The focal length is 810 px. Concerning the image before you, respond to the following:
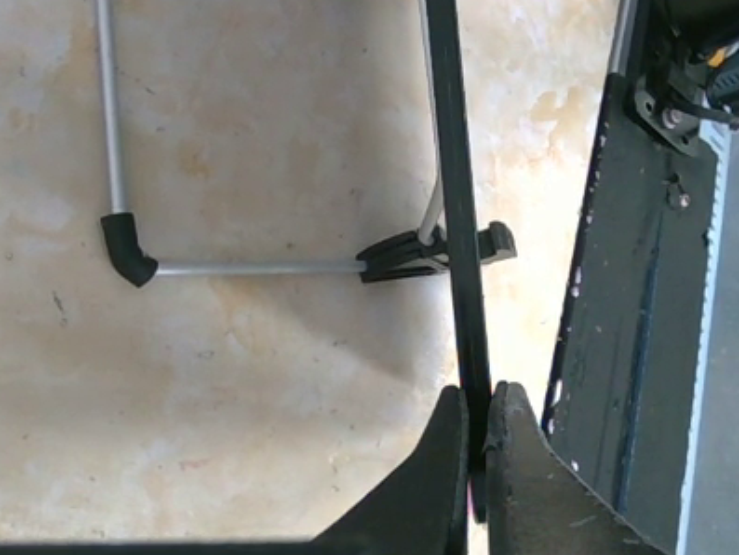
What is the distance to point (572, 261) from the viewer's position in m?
0.436

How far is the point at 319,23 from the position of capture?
360 mm

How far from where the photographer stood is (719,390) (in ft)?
1.626

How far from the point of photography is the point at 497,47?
428 mm

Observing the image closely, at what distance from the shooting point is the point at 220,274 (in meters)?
0.311

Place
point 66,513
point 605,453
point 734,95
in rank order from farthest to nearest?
point 734,95 → point 605,453 → point 66,513

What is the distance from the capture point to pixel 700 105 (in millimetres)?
511

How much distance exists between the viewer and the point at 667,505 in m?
0.442

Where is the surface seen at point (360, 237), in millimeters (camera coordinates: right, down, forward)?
(-3, -17, 353)

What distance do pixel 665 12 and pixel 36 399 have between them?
0.434 m

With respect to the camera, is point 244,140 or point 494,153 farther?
point 494,153

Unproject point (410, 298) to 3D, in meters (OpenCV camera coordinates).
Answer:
(0.019, 0.010, 0.363)

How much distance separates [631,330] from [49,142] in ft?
1.036

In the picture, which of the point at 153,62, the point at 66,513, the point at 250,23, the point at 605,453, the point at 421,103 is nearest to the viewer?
the point at 66,513

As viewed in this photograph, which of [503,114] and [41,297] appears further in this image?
[503,114]

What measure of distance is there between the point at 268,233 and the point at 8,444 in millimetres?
118

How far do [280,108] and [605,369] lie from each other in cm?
22.5

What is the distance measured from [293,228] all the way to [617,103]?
9.80 inches

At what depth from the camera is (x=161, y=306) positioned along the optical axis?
0.297 meters

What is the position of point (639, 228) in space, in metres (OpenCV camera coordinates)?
(0.164, -0.030, 0.473)

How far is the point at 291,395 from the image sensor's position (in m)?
0.321

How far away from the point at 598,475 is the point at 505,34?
0.799 feet

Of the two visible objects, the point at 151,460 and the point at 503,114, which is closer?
the point at 151,460
